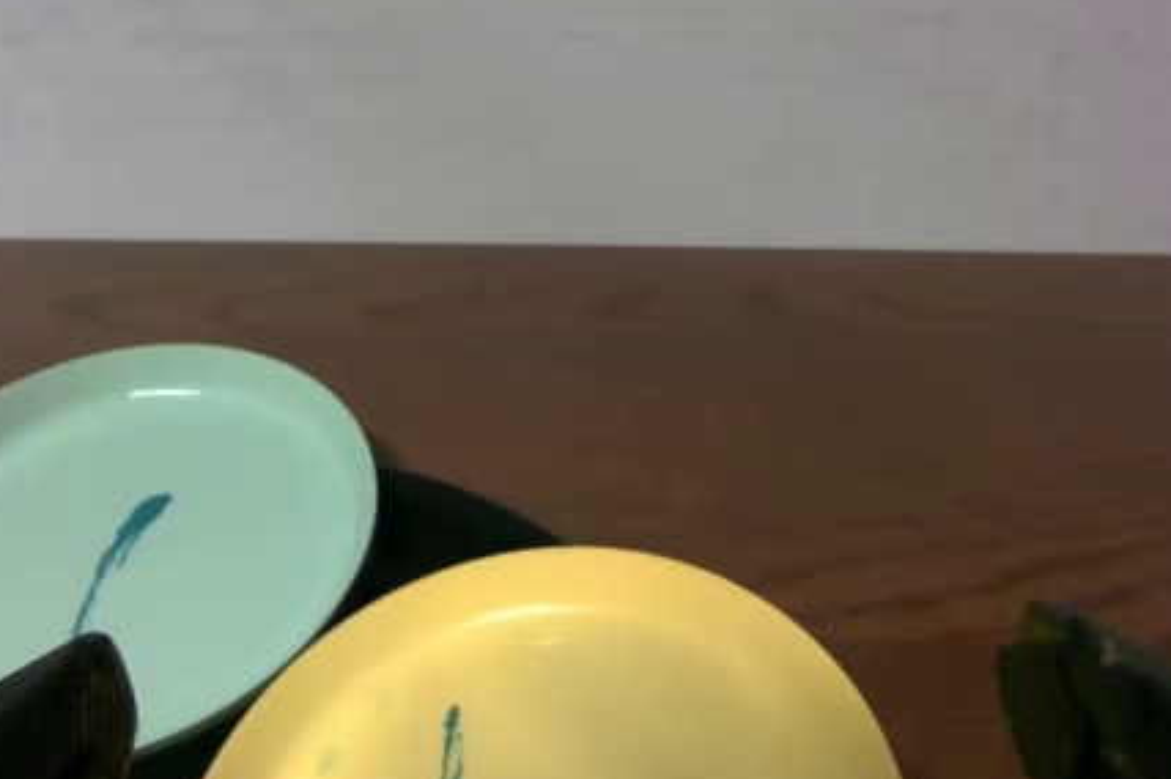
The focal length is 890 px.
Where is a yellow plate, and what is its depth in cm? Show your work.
Location: (571, 709)
Edge pixels: (256, 706), (865, 706)
Apparent span = 865 - 256 = 609 px
True span ~ 17.4 cm
Depth = focal length * true span / apparent span = 890 * 17.4 / 609 = 25.4 cm
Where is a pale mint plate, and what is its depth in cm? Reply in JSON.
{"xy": [133, 503], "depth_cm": 33.7}
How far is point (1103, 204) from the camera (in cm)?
59.1
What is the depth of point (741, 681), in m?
0.264
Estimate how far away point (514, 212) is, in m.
0.607
